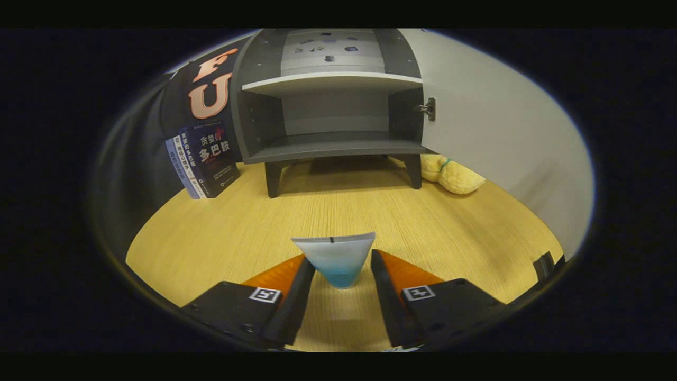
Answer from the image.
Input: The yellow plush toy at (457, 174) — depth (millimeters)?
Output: 340 millimeters
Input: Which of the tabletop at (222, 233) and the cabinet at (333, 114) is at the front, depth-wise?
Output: the tabletop
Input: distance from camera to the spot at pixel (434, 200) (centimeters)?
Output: 36.3 centimeters
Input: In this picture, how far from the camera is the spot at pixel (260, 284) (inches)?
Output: 3.4 inches
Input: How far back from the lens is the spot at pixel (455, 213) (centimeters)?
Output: 31.5 centimeters
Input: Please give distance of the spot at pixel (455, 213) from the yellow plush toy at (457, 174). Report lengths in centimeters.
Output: 10.9 centimeters
